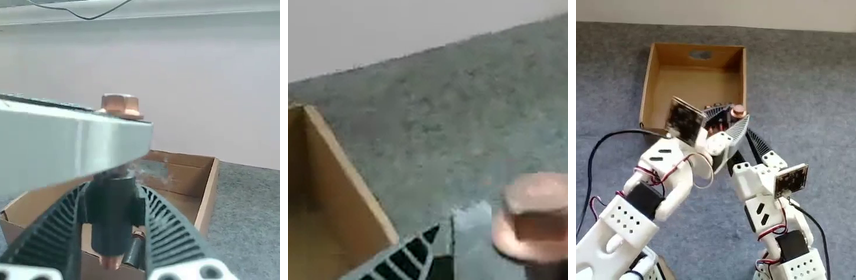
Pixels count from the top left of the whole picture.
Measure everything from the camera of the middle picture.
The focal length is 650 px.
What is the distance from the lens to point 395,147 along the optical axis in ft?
1.29

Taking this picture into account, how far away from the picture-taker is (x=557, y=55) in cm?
48.9

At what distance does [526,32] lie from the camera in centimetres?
50.7

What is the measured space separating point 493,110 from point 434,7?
4.17 inches

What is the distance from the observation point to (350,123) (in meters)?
0.41

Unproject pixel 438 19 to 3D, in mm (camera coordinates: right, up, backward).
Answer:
(8, 92, -497)

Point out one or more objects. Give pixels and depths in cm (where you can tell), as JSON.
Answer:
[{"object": "box", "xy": [341, 175]}, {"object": "bolt", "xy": [550, 226], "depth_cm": 10.4}]

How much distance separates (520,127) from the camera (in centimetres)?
42.1

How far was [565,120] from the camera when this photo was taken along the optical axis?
43.2cm

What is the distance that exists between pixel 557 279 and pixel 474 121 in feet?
1.05

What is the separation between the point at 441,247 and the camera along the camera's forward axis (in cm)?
11.6

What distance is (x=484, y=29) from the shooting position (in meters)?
0.52

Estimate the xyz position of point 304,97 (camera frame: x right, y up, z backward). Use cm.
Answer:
(-7.8, 2.7, -42.2)
